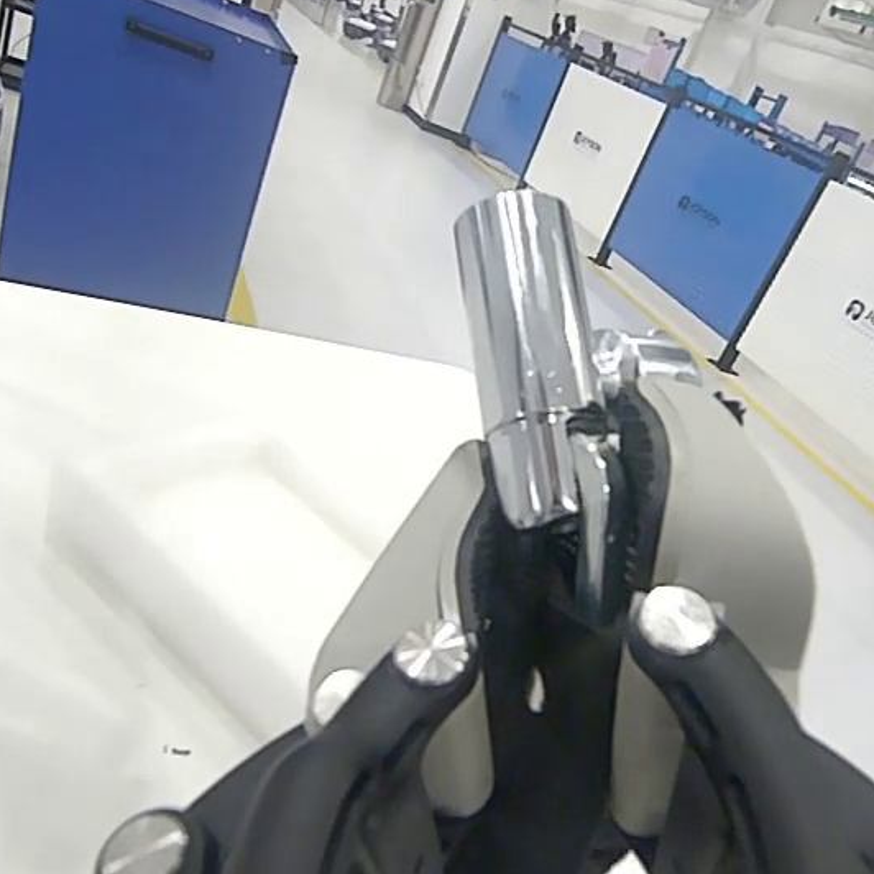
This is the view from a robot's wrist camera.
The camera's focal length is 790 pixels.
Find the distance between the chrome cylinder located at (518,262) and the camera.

About 117mm.

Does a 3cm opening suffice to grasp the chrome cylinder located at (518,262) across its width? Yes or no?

yes

